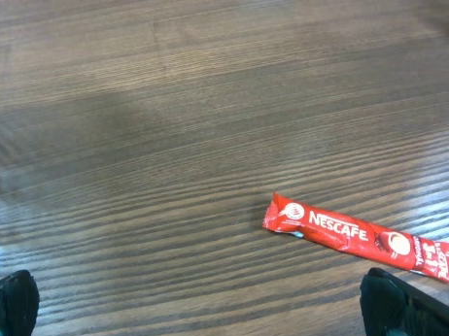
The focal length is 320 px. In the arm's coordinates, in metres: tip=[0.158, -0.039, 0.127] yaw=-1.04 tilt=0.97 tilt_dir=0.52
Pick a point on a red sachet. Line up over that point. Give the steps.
Red sachet: at (430, 257)
Spot straight below the gripper: (194, 323)
Gap right in the picture: about 0.178 m
Gap up in the picture: about 0.047 m
Picture right, in the arm's axes = (cos(yaw), sin(yaw)) = (cos(-1.04), sin(-1.04)) = (0.506, -0.862)
Picture up, in the arm's axes = (-sin(yaw), cos(yaw)) = (0.862, 0.506)
Move = gap right * picture right + gap up * picture up = 0.178 * (0.506, -0.862) + 0.047 * (0.862, 0.506) = (0.131, -0.130) m
New position = tip + move = (0.158, -0.039) + (0.131, -0.130) = (0.289, -0.169) m
Length of the move = sqrt(0.131^2 + (-0.130)^2) = 0.185 m
Lined up before the move (within 0.02 m)? 0.185 >= 0.02, so no
